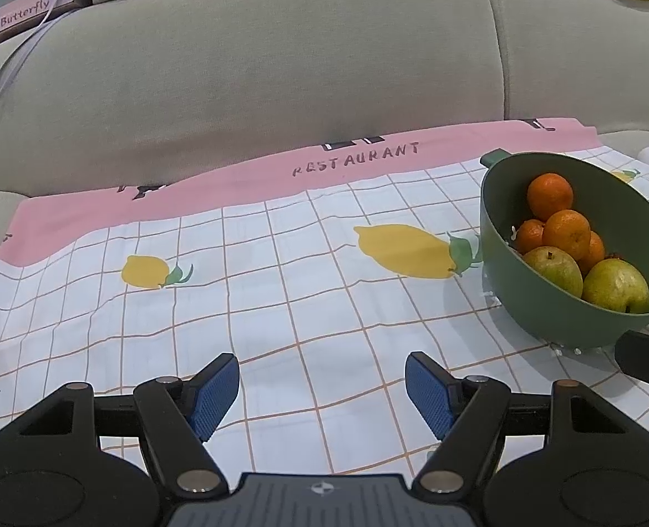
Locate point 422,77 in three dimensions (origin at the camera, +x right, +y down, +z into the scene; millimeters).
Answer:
(142, -266, 542)

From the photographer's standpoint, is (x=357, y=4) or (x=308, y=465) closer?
(x=308, y=465)

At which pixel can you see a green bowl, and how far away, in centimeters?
(503, 212), 36.0 centimeters

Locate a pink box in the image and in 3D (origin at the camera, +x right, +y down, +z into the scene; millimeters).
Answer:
(28, 13), at (-482, -409, 451)

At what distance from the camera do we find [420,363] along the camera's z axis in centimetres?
12.7

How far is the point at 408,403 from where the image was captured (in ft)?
0.83

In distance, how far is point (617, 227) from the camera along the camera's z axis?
1.089 ft

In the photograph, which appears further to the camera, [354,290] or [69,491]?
[354,290]

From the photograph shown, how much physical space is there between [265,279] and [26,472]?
1.004 ft

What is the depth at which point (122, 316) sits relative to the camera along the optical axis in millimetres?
331

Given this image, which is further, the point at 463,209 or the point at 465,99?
the point at 465,99

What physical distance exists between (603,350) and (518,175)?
17.5cm

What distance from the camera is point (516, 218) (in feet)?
1.23

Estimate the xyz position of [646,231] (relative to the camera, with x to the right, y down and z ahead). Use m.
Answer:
(0.300, -0.030, 0.300)

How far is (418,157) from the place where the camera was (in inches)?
19.59

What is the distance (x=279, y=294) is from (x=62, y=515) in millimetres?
297

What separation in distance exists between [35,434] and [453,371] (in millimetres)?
259

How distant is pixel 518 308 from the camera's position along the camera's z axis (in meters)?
0.28

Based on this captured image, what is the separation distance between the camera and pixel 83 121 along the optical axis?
48.6 centimetres
